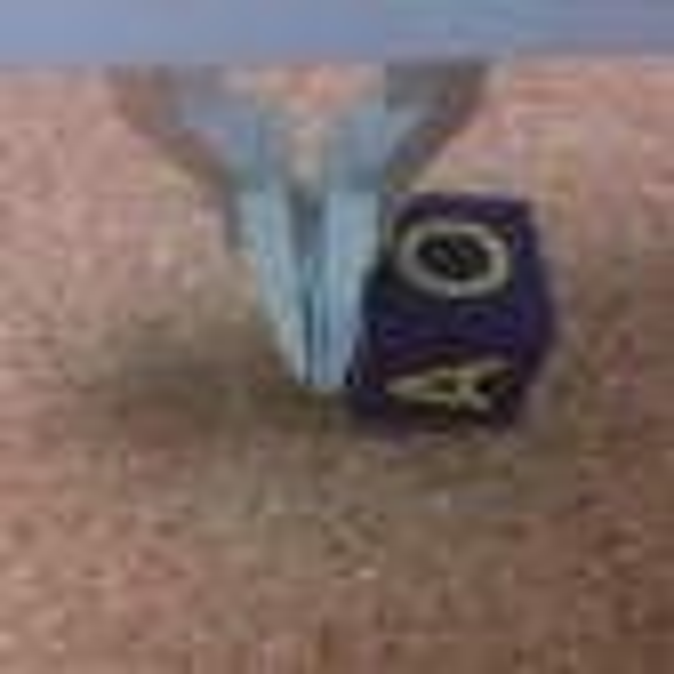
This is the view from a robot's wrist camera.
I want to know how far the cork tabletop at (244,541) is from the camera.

About 16.8 centimeters from the camera.

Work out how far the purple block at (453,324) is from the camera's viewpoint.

Approximately 16.7 centimeters.

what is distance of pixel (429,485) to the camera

Pixel (429,485) sits about 17.2 centimeters away.

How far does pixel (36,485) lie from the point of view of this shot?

It's roughly 18.2 centimeters from the lens.

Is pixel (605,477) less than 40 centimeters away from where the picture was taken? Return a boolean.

true

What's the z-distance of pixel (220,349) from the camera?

19.5 centimeters, roughly.

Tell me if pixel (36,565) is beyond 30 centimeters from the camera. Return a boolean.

false

